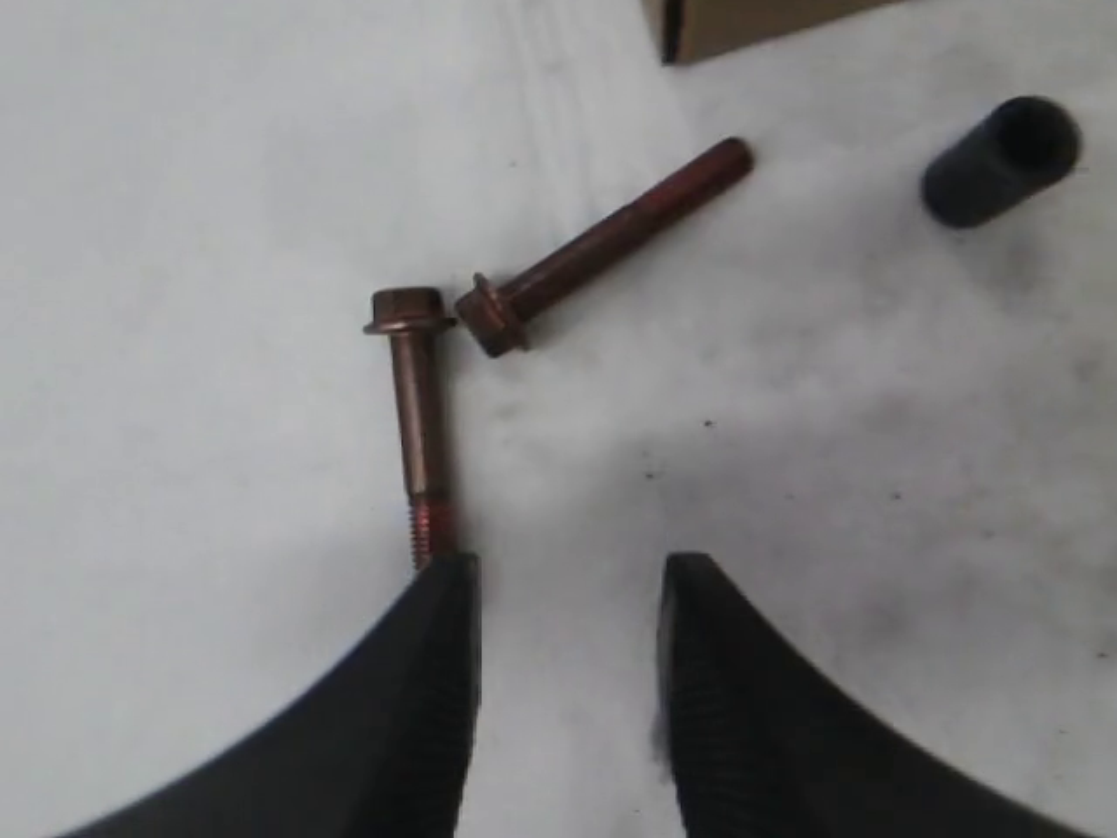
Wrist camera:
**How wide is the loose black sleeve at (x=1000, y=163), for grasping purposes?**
1.7 centimeters.

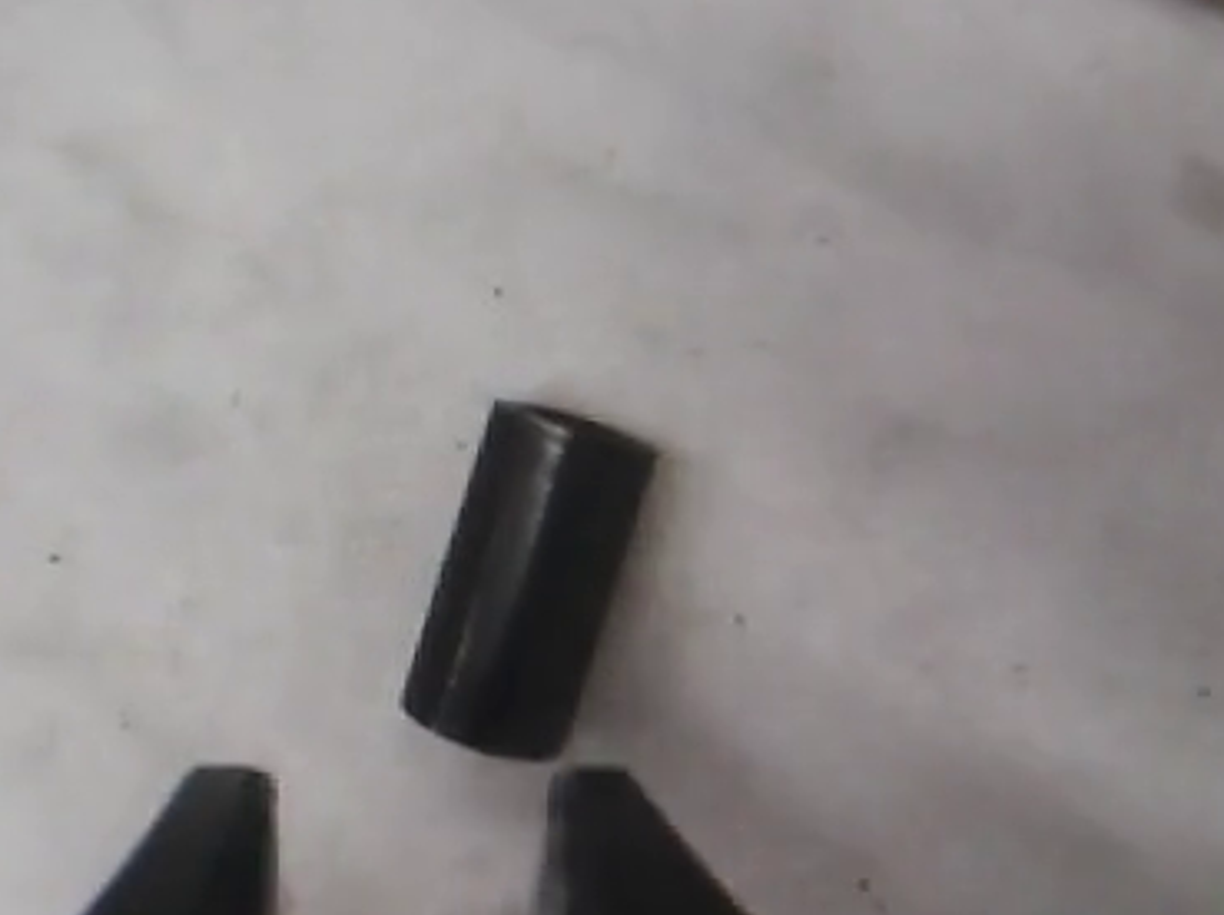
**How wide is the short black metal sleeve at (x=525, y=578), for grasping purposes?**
1.7 centimeters.

